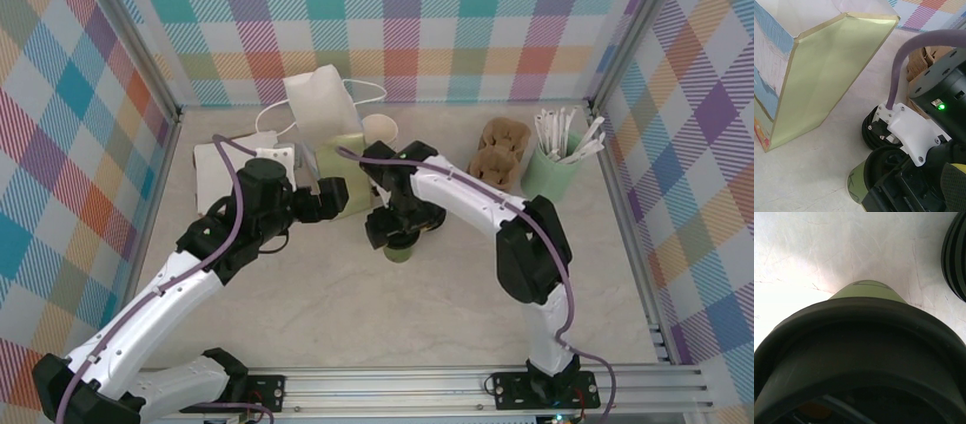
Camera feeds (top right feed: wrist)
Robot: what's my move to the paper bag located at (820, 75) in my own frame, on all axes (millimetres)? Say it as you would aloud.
left: twenty-one millimetres; up: thirteen millimetres; forward: one hundred seven millimetres
